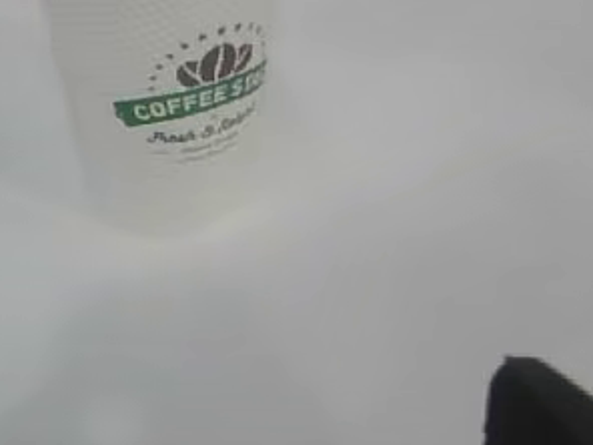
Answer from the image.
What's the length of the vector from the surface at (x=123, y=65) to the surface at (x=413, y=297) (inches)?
roughly 4.7 in

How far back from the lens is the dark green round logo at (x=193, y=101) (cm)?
Somewhere near 29.6 cm.

